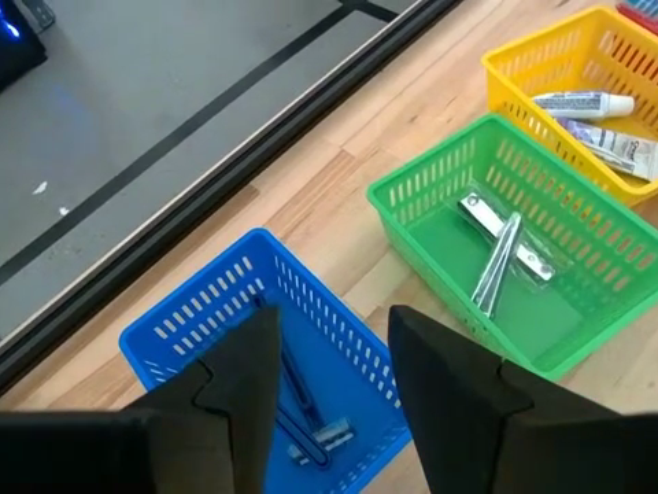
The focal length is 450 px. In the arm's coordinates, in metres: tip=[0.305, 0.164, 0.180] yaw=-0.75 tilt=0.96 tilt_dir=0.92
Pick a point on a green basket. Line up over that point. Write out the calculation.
Green basket: at (624, 266)
Going straight down, the gripper lands at: (359, 459)
Error right in the picture: about 0.169 m
Error up in the picture: about 0.097 m
Picture right, in the arm's axes = (cos(yaw), sin(yaw)) = (cos(-0.75), sin(-0.75)) = (0.732, -0.682)
Picture up, in the arm's axes = (-sin(yaw), cos(yaw)) = (0.682, 0.732)
Move = error right * picture right + error up * picture up = 0.169 * (0.732, -0.682) + 0.097 * (0.682, 0.732) = (0.190, -0.044) m
New position = tip + move = (0.305, 0.164) + (0.190, -0.044) = (0.495, 0.120) m
Distance to move = sqrt(0.190^2 + (-0.044)^2) = 0.195 m
Lined up to begin with (within 0.02 m)? 0.195 >= 0.02, so no
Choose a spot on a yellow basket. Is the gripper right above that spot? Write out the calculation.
Yellow basket: at (596, 52)
Going straight down, the gripper lands at: (359, 459)
Error right in the picture: about 0.216 m
Error up in the picture: about 0.289 m
Picture right, in the arm's axes = (cos(yaw), sin(yaw)) = (cos(-0.75), sin(-0.75)) = (0.732, -0.682)
Picture up, in the arm's axes = (-sin(yaw), cos(yaw)) = (0.682, 0.732)
Move = error right * picture right + error up * picture up = 0.216 * (0.732, -0.682) + 0.289 * (0.682, 0.732) = (0.355, 0.064) m
New position = tip + move = (0.305, 0.164) + (0.355, 0.064) = (0.660, 0.228) m
Distance to move = sqrt(0.355^2 + 0.064^2) = 0.361 m
Lined up (within 0.02 m)? 0.361 >= 0.02, so no
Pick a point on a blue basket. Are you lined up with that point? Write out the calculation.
Blue basket: at (340, 354)
Going straight down, the gripper lands at: (359, 459)
Error right in the picture: about -0.007 m
Error up in the picture: about 0.063 m
Picture right, in the arm's axes = (cos(yaw), sin(yaw)) = (cos(-0.75), sin(-0.75)) = (0.732, -0.682)
Picture up, in the arm's axes = (-sin(yaw), cos(yaw)) = (0.682, 0.732)
Move = error right * picture right + error up * picture up = -0.007 * (0.732, -0.682) + 0.063 * (0.682, 0.732) = (0.038, 0.051) m
New position = tip + move = (0.305, 0.164) + (0.038, 0.051) = (0.343, 0.215) m
Distance to move = sqrt(0.038^2 + 0.051^2) = 0.064 m
Lined up (within 0.02 m)? 0.064 >= 0.02, so no
